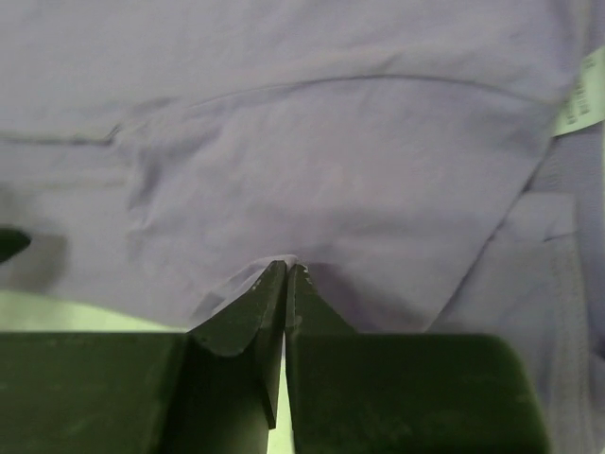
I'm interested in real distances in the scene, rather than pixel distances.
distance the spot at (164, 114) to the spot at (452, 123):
168 mm
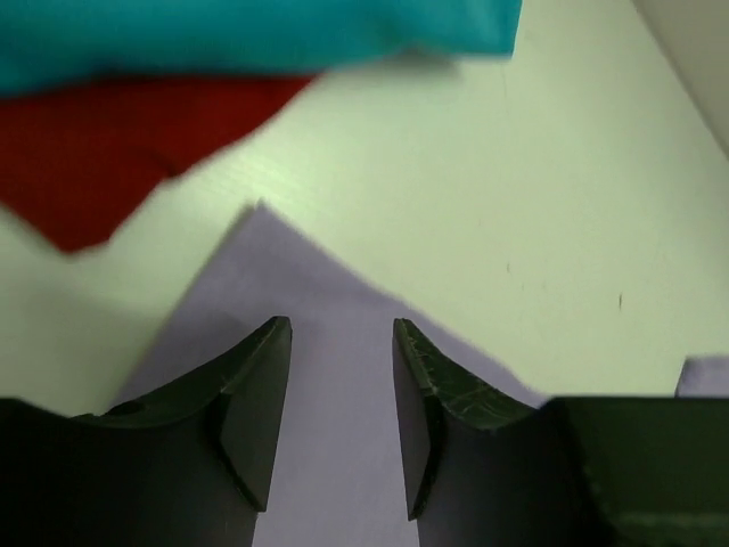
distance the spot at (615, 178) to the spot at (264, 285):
250 mm
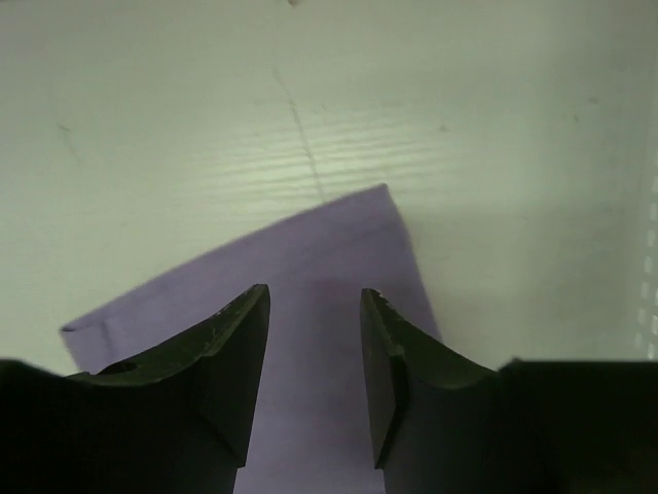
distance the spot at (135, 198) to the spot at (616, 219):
231 mm
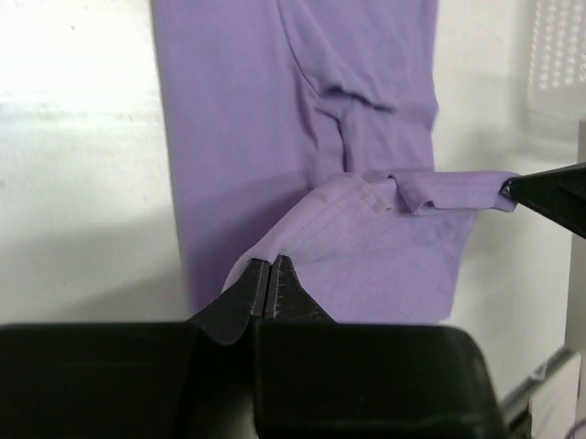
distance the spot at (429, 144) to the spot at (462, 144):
63 mm
